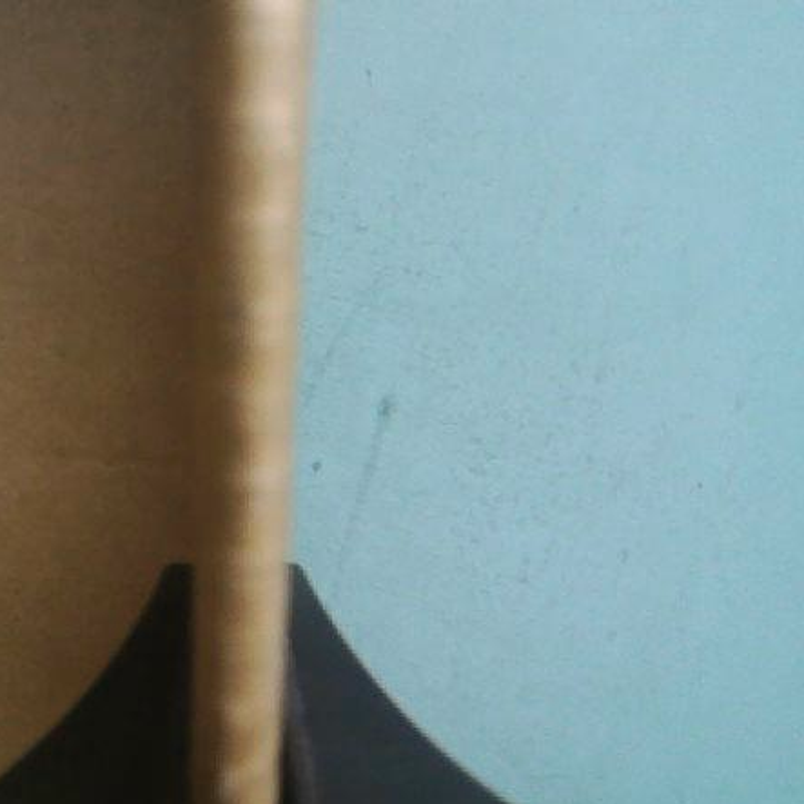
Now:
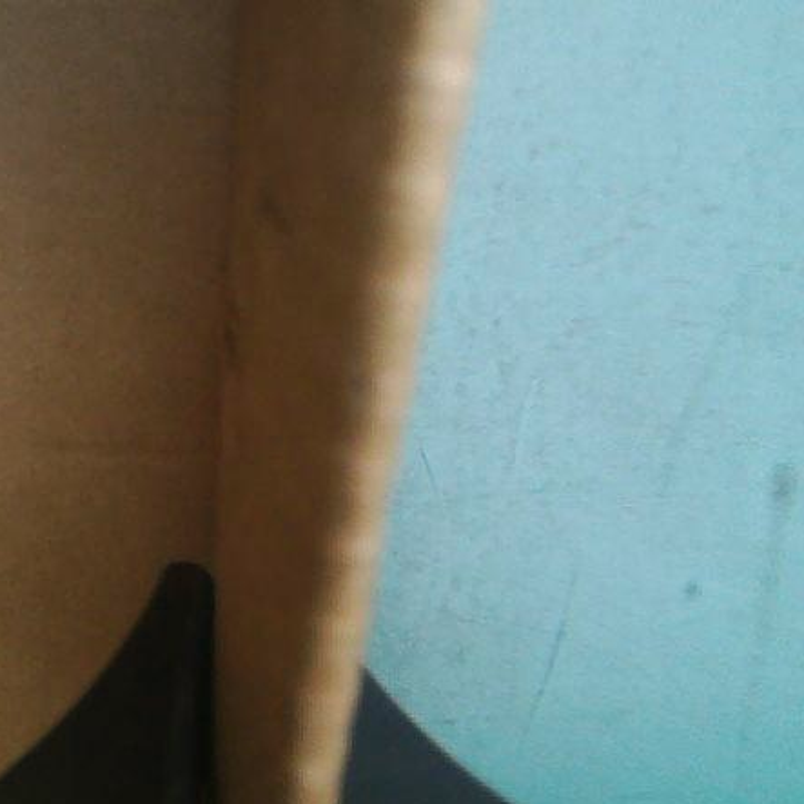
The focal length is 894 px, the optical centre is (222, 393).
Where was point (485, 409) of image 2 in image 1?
hidden
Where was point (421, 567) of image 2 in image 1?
hidden
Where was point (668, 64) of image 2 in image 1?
[322, 131]
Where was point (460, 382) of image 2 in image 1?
hidden
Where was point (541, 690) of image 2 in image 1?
hidden
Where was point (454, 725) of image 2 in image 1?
hidden
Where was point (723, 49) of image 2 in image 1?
[359, 126]
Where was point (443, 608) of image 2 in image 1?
hidden
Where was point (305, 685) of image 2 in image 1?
on the gripper
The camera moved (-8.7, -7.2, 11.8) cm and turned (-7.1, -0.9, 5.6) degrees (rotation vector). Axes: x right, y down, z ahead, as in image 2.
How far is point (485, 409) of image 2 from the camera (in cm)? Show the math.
In image 1: hidden, so can't triangulate
Depth ≈ 24.0 cm
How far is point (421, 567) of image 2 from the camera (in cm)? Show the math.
In image 1: hidden, so can't triangulate
Depth ≈ 23.7 cm
